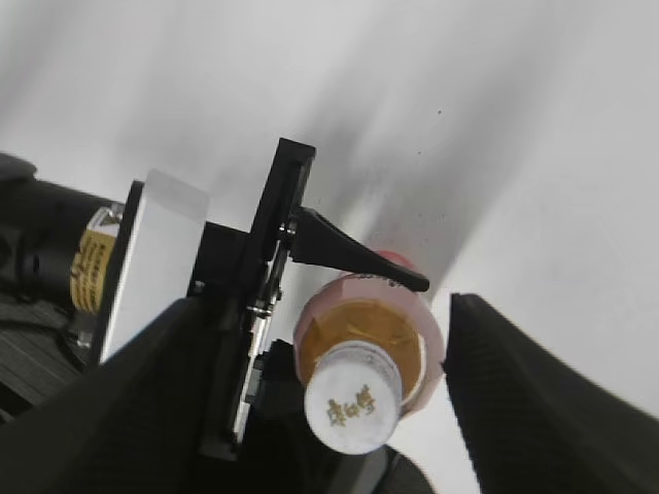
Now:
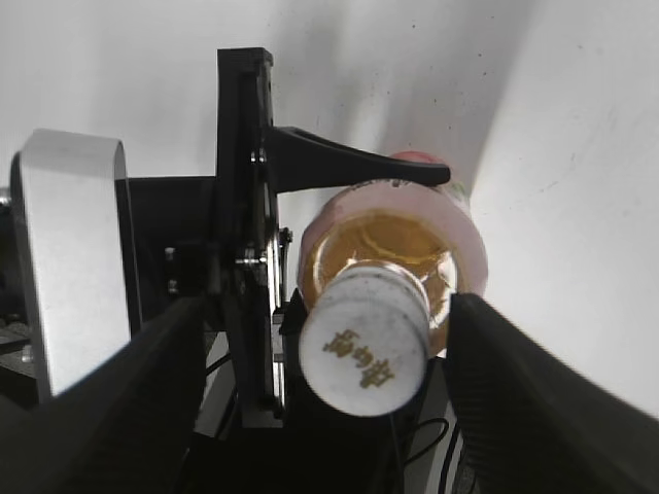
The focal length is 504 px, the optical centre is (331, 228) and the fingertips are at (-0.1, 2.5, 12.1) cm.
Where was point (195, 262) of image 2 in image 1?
[214, 300]
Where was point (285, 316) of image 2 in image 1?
[265, 363]
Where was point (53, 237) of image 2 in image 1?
[144, 255]
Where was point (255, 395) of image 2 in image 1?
[219, 428]
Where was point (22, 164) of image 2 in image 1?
[142, 194]
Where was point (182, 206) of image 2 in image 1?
[217, 251]
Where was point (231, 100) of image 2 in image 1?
[278, 178]
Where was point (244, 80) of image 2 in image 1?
[292, 166]
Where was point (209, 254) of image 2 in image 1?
[229, 296]
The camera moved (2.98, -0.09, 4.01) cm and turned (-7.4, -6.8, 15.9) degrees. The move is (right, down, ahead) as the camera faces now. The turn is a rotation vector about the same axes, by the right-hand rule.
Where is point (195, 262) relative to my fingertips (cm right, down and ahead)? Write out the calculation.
In image 1: (214, 300)
Lens distortion: small
Without the rotation = (214, 300) rotated by (7.4, 6.8, -15.9) degrees = (291, 255)
Disparity in x = 291 - 195 = 96 px
Pixels from centre = 291 - 331 = -40 px
Depth = (focal length × move right - pixels from centre × move ahead) / disparity = (504 × 2.98 - (-40) × 4.01) / 96 = (1501.92 - (-160.4)) / 96 = 1662.32 / 96 = 17.3 cm
Right of the camera = (x - centre x) × depth / focal length = (195 - 331) × 17.3 / 504 = -4.7 cm
Down from the camera = (y - centre y) × depth / focal length = (262 - 228) × 17.3 / 504 = 1.2 cm
Offset = (right, down, depth) - fingertips = (-4.7, 1.2, 17.3) - (-0.1, 2.5, 12.1) = (-4.6, -1.3, 5.2) cm
Would closing now pinch that exact spot? no
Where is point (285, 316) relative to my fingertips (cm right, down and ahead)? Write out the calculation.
In image 1: (265, 363)
Lens distortion: small
Without the rotation = (265, 363) rotated by (7.4, 6.8, -15.9) degrees = (355, 300)
Disparity in x = 355 - 285 = 70 px
Pixels from centre = 355 - 331 = 24 px
Depth = (focal length × move right - pixels from centre × move ahead) / disparity = (504 × 2.98 - 24 × 4.01) / 70 = (1501.92 - 96.24) / 70 = 1405.68 / 70 = 20.1 cm
Right of the camera = (x - centre x) × depth / focal length = (285 - 331) × 20.1 / 504 = -1.8 cm
Down from the camera = (y - centre y) × depth / focal length = (316 - 228) × 20.1 / 504 = 3.5 cm
Offset = (right, down, depth) - fingertips = (-1.8, 3.5, 20.1) - (-0.1, 2.5, 12.1) = (-1.7, 1.0, 8.0) cm
Would closing now pinch that exact spot? no
